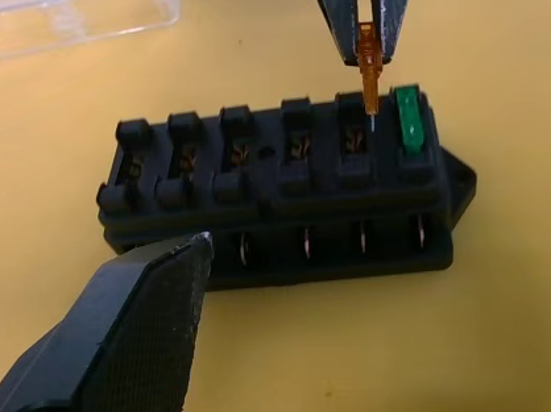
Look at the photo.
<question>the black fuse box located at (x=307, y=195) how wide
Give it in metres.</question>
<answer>About 0.05 meters</answer>
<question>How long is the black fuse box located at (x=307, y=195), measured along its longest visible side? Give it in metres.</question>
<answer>About 0.10 meters</answer>
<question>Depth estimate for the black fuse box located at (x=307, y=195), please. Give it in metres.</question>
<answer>About 0.13 meters</answer>
